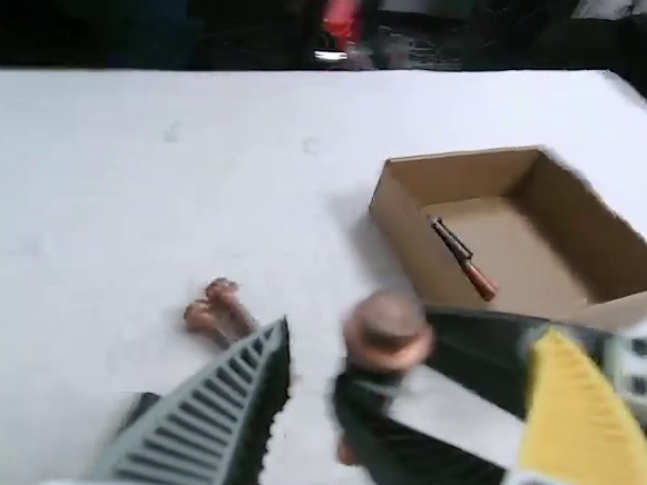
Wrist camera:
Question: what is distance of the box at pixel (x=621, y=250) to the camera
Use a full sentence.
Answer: From the viewpoint of this photo, the box at pixel (x=621, y=250) is 421 millimeters away.

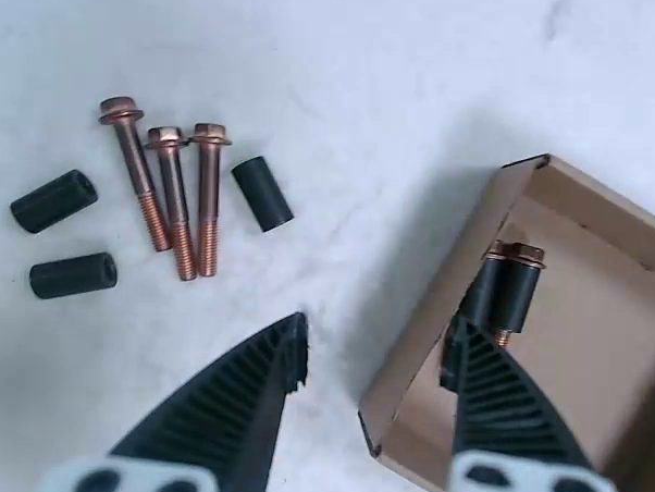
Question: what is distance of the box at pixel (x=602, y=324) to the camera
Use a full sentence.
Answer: From the viewpoint of this photo, the box at pixel (x=602, y=324) is 265 millimeters away.

